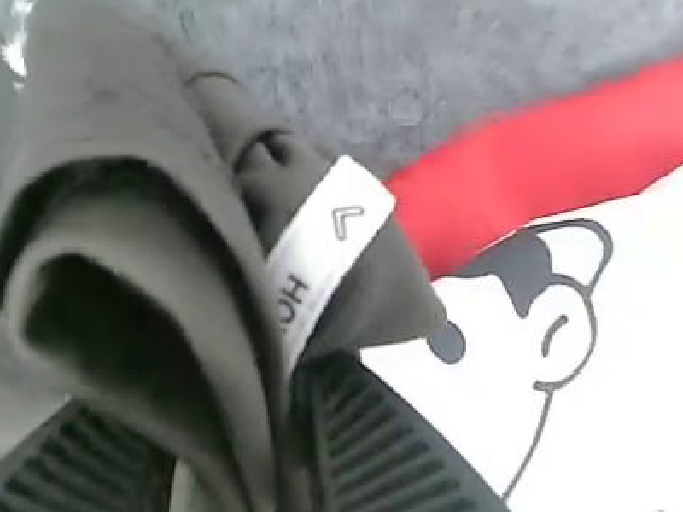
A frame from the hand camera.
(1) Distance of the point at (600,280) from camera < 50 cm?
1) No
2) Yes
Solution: 2)
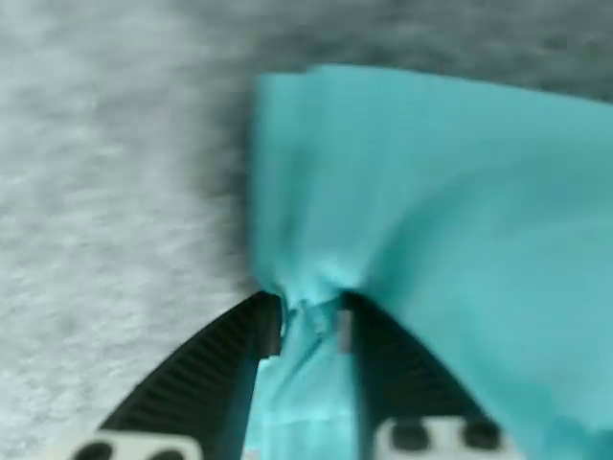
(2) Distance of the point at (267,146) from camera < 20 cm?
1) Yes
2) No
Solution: 1)
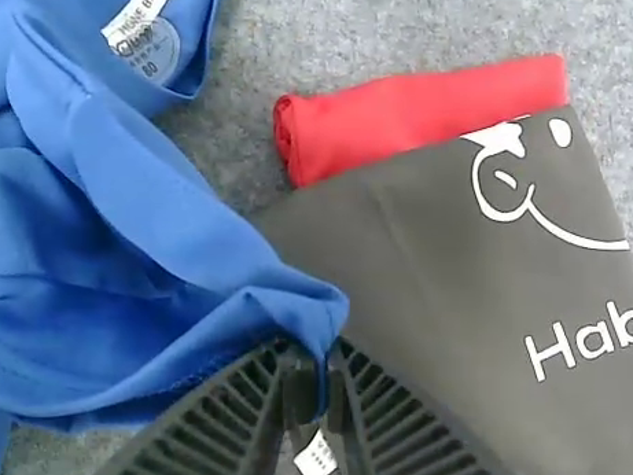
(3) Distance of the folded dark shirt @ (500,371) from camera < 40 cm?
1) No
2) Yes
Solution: 2)
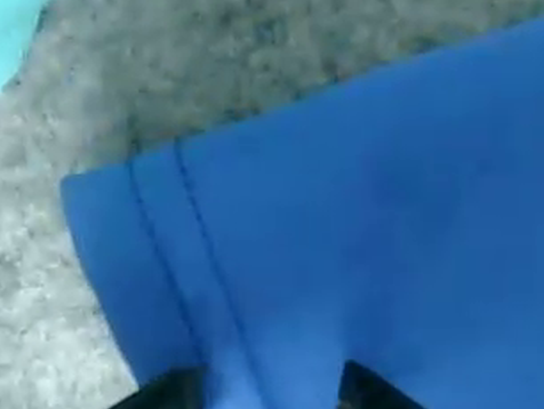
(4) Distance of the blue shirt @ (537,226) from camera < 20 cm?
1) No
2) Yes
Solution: 2)
